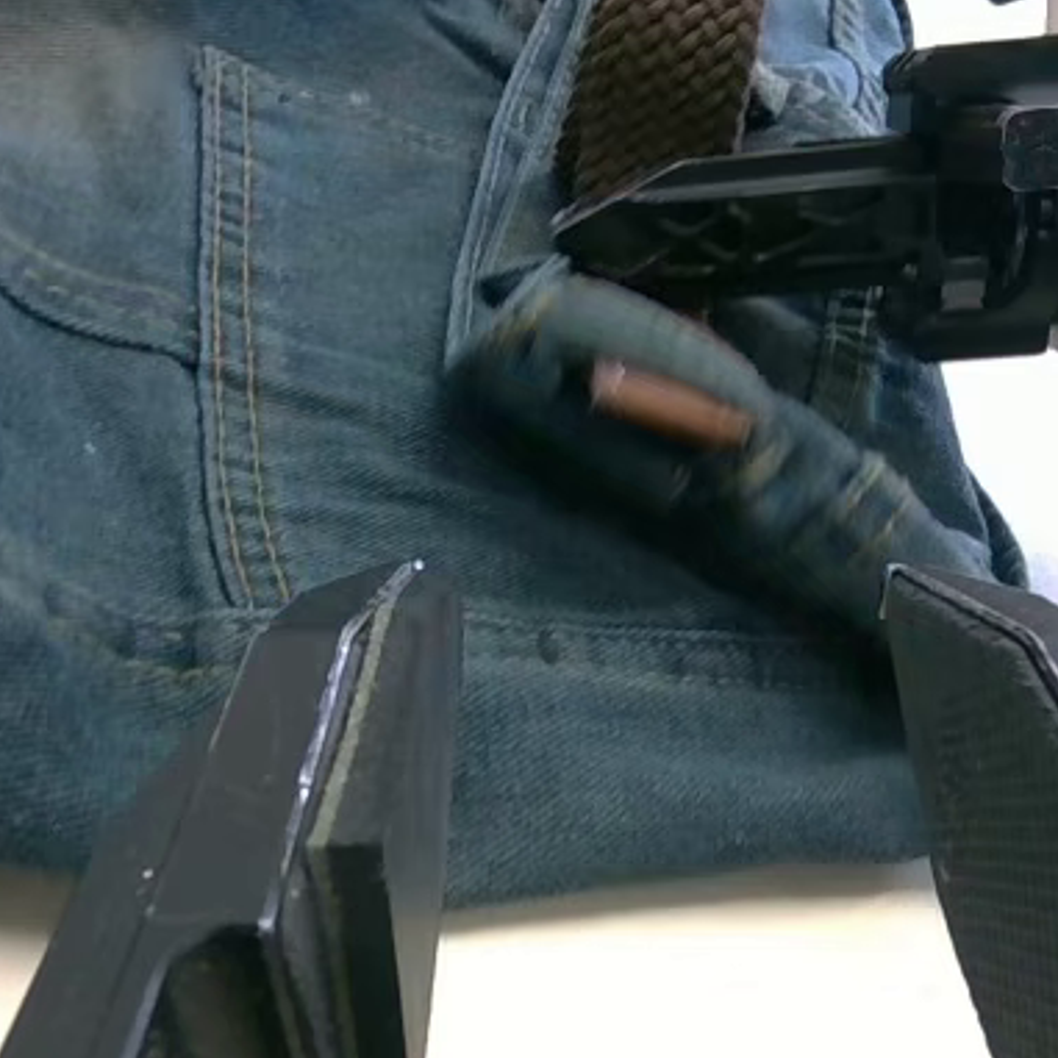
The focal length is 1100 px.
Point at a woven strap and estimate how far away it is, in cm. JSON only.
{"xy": [665, 76], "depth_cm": 22.2}
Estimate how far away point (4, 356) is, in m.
0.158
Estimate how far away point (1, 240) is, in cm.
17.2
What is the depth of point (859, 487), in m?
0.199
